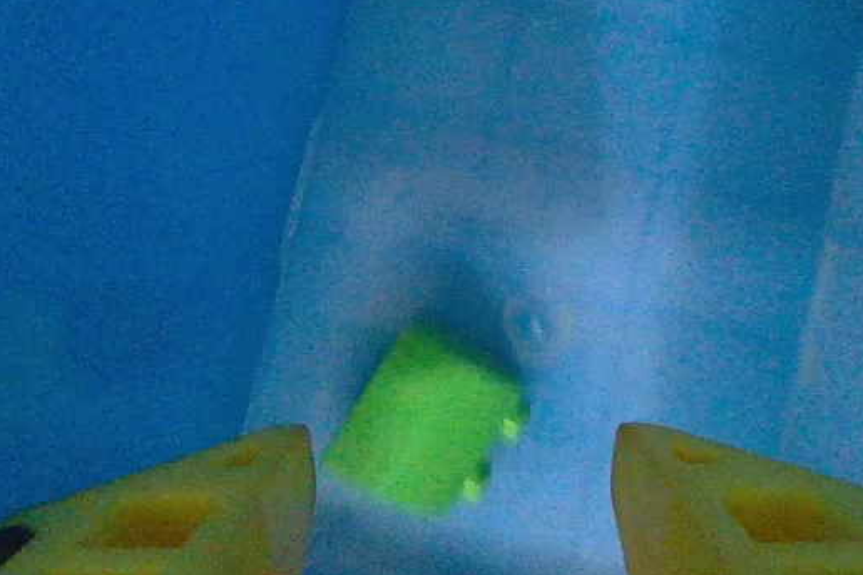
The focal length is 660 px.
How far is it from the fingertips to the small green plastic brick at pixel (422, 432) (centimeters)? 3.3 cm
